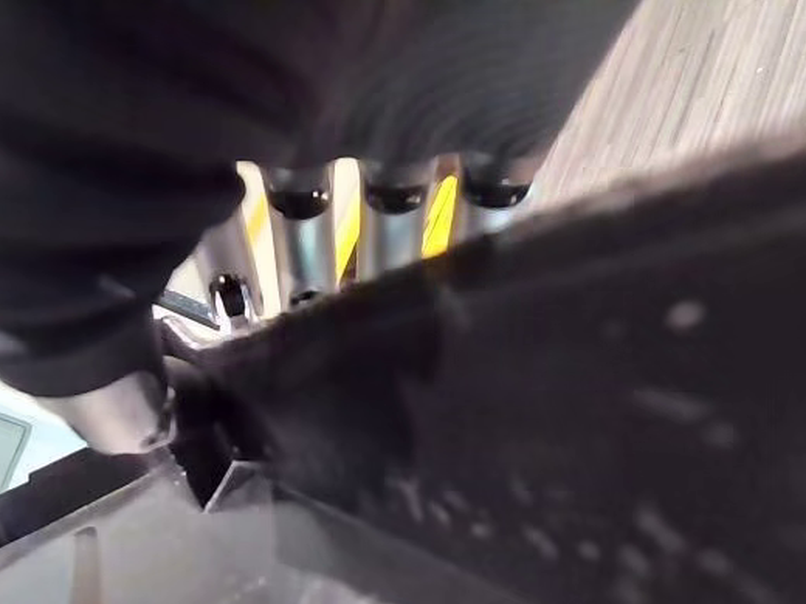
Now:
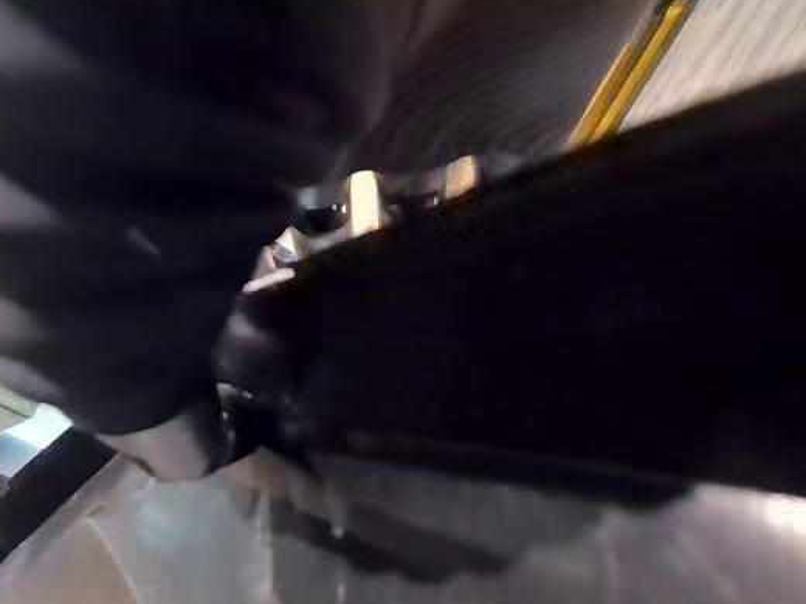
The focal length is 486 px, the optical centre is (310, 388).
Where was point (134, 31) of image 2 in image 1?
on the gripper
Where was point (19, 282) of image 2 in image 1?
on the gripper
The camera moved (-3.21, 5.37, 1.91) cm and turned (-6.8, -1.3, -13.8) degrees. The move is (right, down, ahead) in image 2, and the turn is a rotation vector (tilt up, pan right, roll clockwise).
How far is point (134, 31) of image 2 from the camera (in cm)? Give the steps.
Same point in image 1: it moves with the camera, so can't triangulate
Estimated depth ≈ 4.1 cm
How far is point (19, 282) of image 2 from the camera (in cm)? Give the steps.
Same point in image 1: it moves with the camera, so can't triangulate
Estimated depth ≈ 5.8 cm
